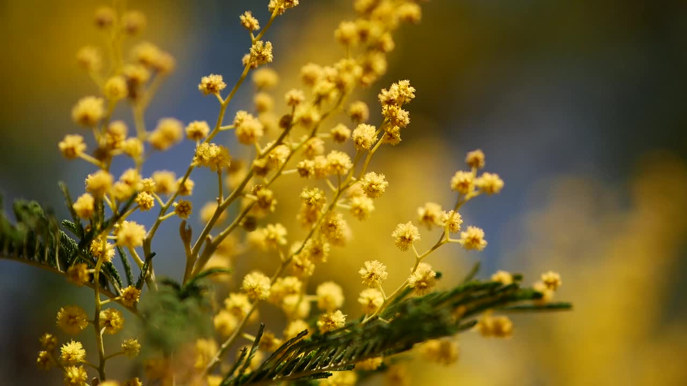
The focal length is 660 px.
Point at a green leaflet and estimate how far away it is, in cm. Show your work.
Pixel: (389, 334)
Edge pixels: (222, 383), (568, 303)
Size in pixels = sqrt((568 - 222)**2 + (383 - 303)**2) = 355 px
Physical size ~ 7.4 cm
Depth = focal length * physical size / size in pixels = 660 * 7.4 / 355 = 13.8 cm
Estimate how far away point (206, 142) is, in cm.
15.8
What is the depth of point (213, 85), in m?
0.159
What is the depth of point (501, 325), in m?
0.138
